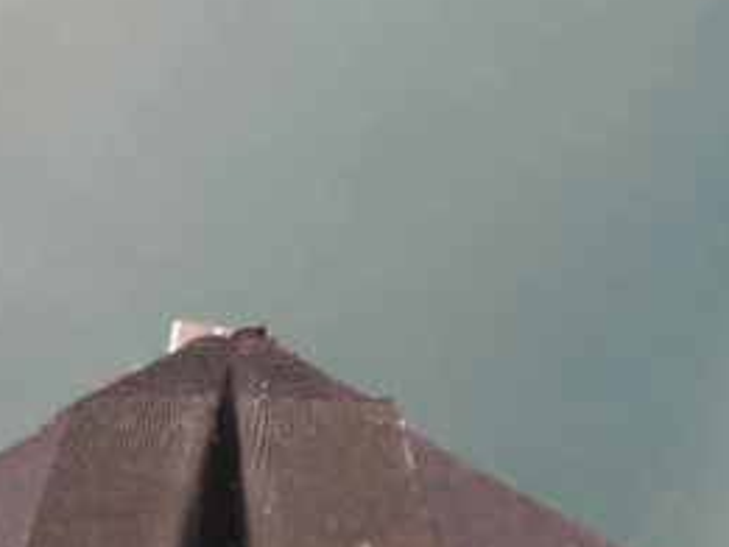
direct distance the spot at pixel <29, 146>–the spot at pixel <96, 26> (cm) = 2.5
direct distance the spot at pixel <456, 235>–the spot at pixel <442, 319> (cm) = 1.4
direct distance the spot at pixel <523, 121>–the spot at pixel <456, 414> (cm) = 5.0
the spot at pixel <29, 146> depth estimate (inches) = 9.6
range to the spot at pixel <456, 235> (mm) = 241
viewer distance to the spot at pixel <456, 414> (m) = 0.225
